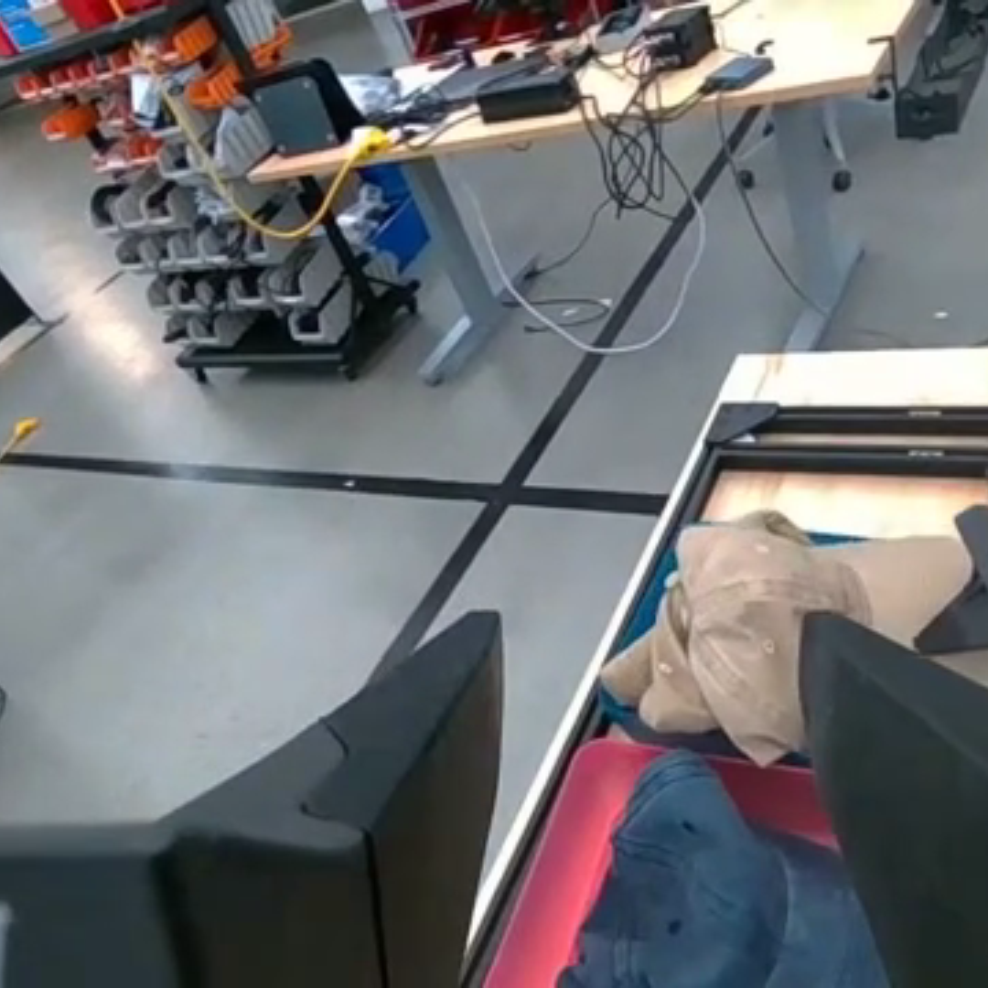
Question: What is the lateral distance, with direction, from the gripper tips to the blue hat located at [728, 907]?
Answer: 3 inches right, approximately.

